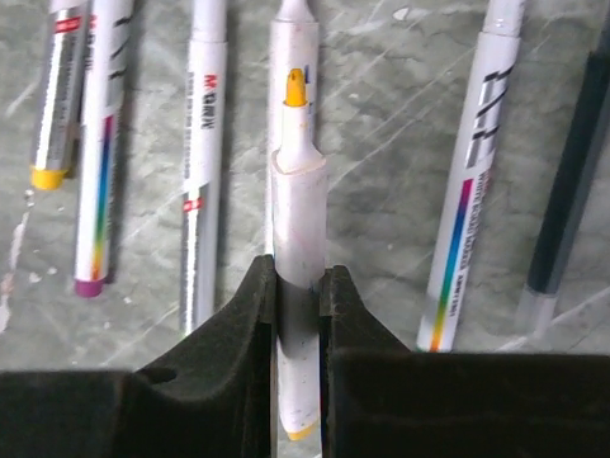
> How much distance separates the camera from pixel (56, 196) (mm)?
185
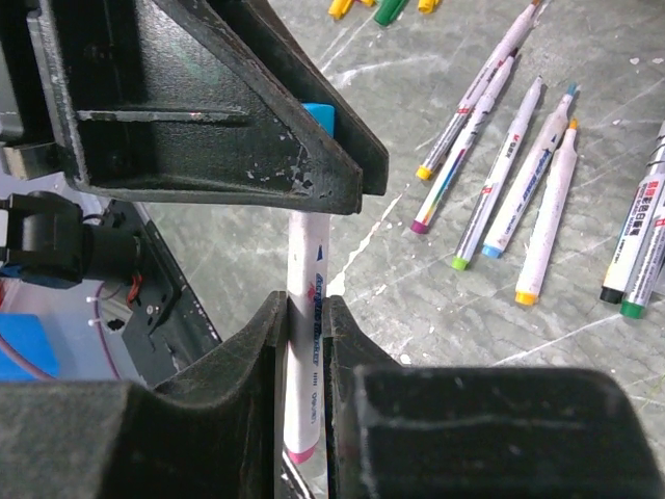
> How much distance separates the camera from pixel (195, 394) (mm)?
71
